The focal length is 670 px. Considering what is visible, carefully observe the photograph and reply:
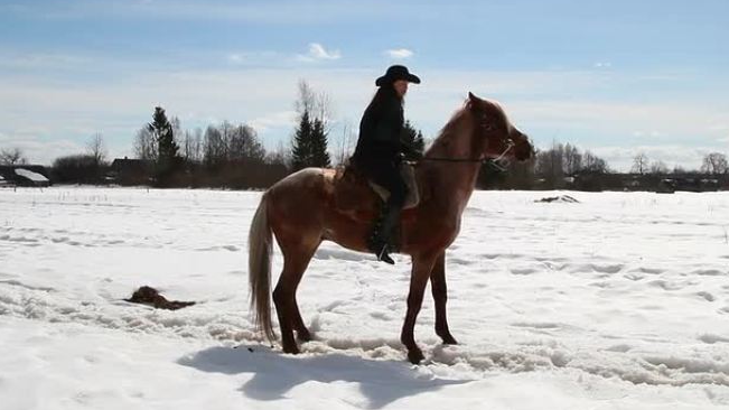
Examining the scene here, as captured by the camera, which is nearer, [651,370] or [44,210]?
[651,370]

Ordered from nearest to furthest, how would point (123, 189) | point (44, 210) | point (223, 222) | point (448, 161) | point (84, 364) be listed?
1. point (84, 364)
2. point (448, 161)
3. point (223, 222)
4. point (44, 210)
5. point (123, 189)

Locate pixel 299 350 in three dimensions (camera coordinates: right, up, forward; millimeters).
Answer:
(-663, -1480, 6838)

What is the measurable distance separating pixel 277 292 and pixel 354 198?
1308 millimetres

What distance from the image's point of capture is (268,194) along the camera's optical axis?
7069mm

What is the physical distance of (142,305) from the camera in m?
8.82

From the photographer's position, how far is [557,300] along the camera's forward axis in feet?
29.7

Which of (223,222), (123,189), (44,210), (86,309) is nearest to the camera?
(86,309)

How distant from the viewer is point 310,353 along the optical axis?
22.2 ft

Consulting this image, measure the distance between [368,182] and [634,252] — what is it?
28.1ft

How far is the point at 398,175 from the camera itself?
650 cm

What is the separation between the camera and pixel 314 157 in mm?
52525

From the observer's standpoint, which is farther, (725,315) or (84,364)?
(725,315)

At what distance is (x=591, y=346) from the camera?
677 cm

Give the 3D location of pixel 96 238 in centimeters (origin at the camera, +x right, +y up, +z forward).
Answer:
(-622, -77, 1553)

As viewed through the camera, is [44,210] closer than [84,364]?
No

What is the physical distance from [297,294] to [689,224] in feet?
54.1

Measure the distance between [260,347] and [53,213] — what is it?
1976cm

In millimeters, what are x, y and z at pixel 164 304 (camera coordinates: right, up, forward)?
(-2677, -1323, 8934)

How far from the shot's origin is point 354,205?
6750 mm

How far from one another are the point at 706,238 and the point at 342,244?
41.4ft

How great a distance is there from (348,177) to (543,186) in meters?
69.9

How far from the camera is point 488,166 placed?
24.1 feet
